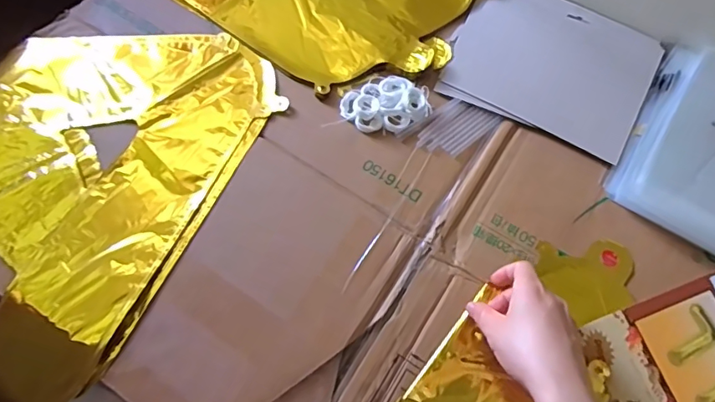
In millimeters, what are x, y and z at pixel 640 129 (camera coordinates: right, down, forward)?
(288, -74, 506)

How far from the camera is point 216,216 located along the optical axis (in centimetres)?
48.1

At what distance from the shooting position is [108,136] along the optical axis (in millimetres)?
511

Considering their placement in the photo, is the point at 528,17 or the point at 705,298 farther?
the point at 528,17

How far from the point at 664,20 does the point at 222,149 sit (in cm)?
55.4

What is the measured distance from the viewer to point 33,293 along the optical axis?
1.493 feet

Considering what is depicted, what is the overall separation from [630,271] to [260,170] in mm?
359

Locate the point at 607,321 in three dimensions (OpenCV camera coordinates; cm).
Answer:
(21.4, 10.2, 43.4)

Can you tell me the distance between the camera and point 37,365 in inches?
17.73

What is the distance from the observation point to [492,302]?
1.442 ft

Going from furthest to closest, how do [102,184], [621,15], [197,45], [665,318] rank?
[621,15] > [197,45] > [102,184] > [665,318]

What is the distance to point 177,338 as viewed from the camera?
1.460ft

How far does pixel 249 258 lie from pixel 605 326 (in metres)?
0.315

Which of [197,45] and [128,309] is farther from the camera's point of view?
[197,45]

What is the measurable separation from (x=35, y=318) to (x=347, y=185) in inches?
11.74

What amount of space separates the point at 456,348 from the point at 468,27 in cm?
34.9

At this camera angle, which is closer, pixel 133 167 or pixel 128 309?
pixel 128 309

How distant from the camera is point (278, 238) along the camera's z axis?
0.473m

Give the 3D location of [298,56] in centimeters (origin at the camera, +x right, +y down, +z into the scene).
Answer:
(-6.5, -15.9, 54.8)

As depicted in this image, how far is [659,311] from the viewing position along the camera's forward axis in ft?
1.427

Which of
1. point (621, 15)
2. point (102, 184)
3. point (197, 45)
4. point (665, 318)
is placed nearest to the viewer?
point (665, 318)

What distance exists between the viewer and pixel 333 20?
0.562 metres

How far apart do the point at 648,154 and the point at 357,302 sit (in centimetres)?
31.8
